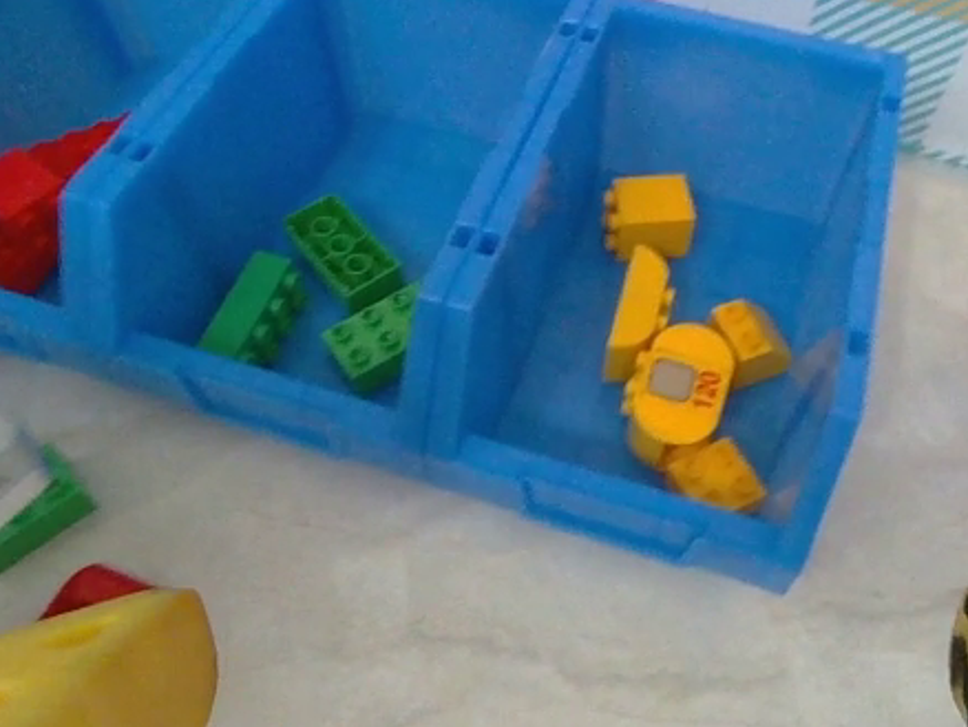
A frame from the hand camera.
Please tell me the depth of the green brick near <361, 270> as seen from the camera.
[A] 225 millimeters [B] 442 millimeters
B
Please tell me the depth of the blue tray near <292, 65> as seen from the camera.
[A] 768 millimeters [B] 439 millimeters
B
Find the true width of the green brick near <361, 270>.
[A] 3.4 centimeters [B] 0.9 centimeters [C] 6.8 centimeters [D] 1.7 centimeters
A
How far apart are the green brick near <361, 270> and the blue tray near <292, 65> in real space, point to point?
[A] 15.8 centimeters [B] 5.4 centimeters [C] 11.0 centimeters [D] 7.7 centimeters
C
